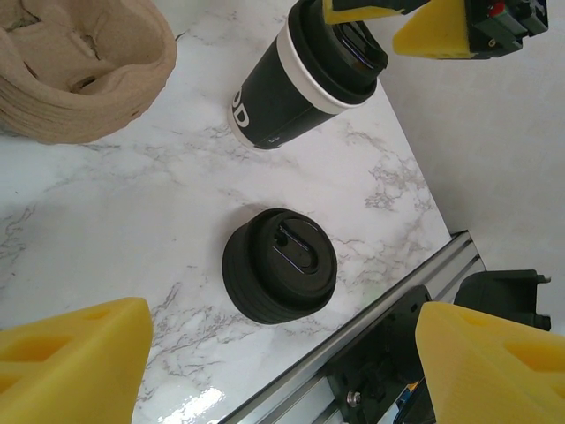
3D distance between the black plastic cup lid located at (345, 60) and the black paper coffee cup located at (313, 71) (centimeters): 2.3
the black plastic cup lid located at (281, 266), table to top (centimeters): 5.2
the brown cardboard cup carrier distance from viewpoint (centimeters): 20.8
